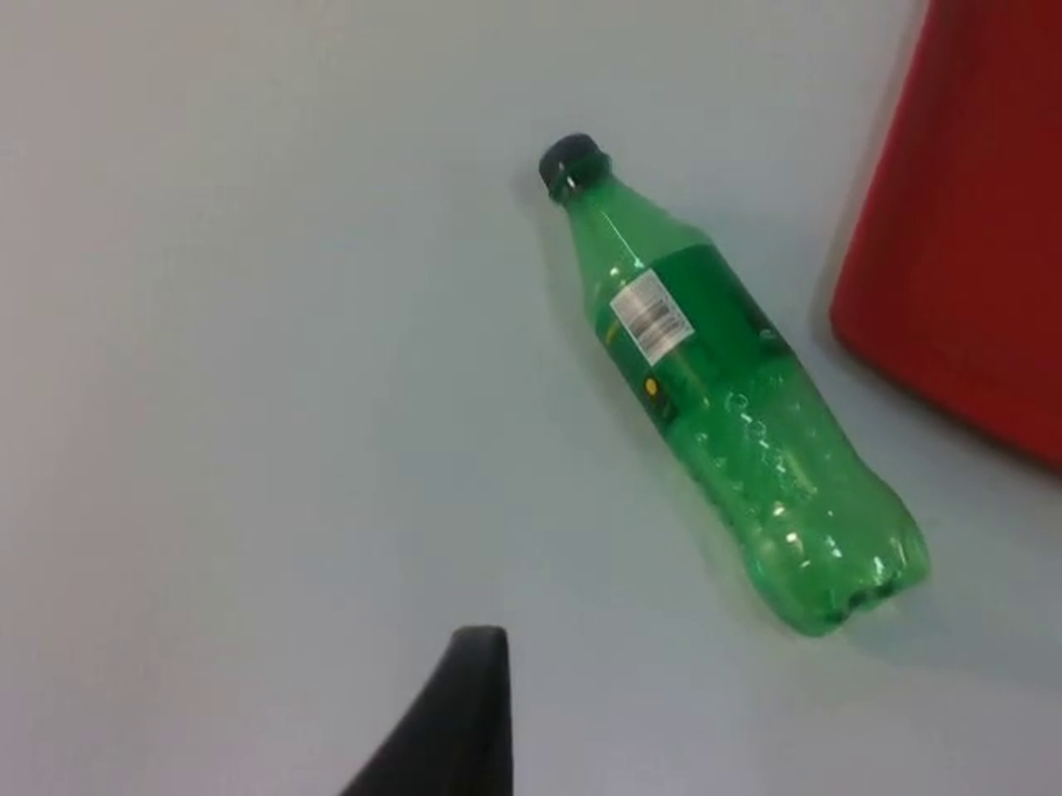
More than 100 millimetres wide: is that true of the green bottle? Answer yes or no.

No.

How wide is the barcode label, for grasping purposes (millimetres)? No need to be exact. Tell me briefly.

It's about 20 millimetres across.

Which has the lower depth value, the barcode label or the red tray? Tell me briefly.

The barcode label, by the look of it.

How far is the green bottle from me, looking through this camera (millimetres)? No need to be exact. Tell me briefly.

Its depth is about 353 millimetres.

